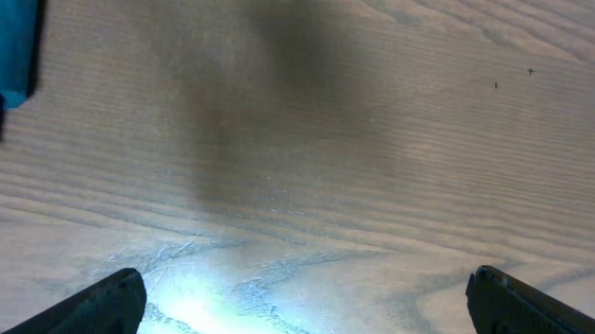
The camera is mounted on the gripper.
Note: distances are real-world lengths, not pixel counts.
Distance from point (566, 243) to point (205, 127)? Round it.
31 cm
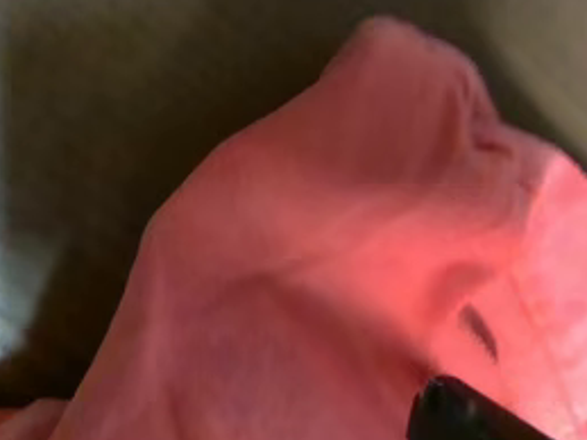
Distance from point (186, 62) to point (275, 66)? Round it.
2 cm
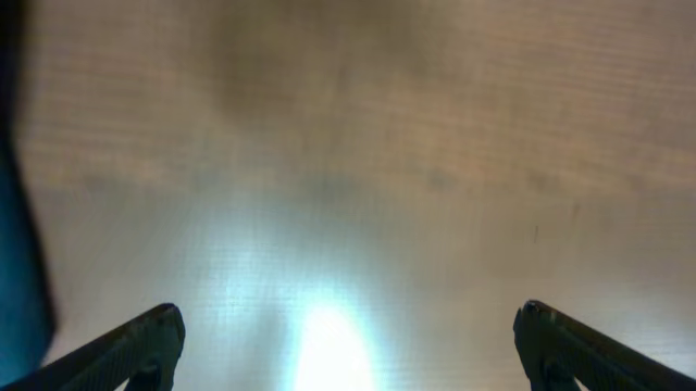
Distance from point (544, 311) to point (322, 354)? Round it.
22 cm
